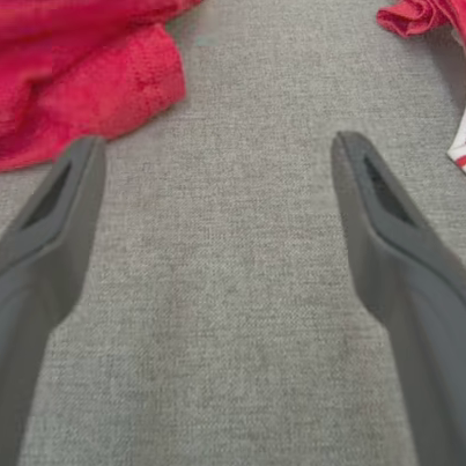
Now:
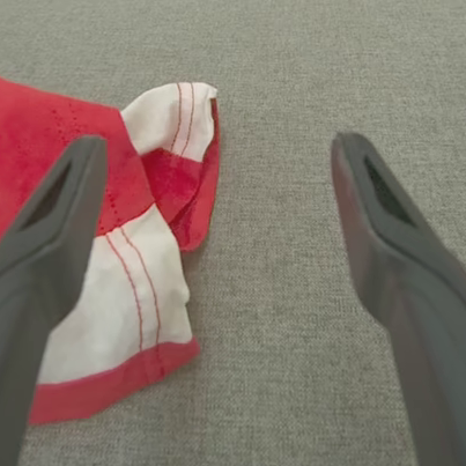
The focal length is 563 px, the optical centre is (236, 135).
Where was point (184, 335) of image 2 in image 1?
hidden
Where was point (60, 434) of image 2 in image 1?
out of view
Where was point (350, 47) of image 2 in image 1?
out of view
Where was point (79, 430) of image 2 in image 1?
out of view
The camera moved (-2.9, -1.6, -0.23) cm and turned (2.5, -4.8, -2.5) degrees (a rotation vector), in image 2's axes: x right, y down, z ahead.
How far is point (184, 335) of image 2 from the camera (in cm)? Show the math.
In image 1: hidden, so can't triangulate
Estimated depth ≈ 16.7 cm
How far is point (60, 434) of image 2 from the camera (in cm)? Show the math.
In image 1: out of view, so can't triangulate
Estimated depth ≈ 16.4 cm
